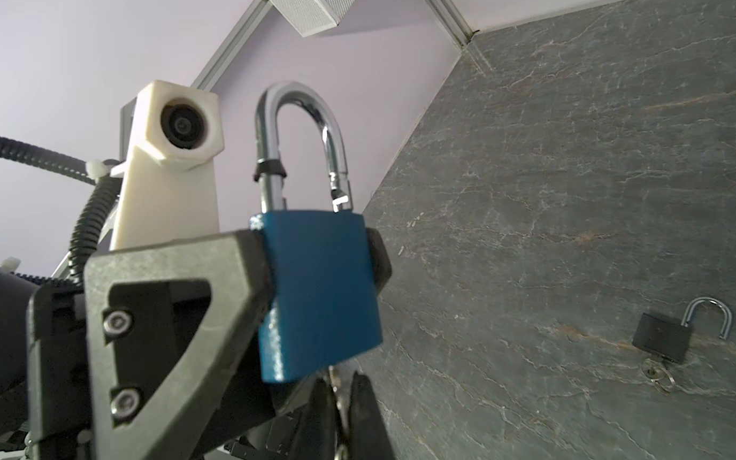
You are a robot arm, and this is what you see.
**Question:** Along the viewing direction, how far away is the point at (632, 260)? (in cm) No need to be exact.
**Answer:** 38 centimetres.

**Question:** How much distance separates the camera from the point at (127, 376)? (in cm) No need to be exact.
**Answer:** 10 centimetres.

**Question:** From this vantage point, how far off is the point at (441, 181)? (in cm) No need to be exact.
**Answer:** 64 centimetres.

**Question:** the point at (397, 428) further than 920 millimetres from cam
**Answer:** No.

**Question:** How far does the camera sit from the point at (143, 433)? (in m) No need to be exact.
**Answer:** 0.09 metres.

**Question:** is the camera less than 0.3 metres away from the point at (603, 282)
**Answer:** No.

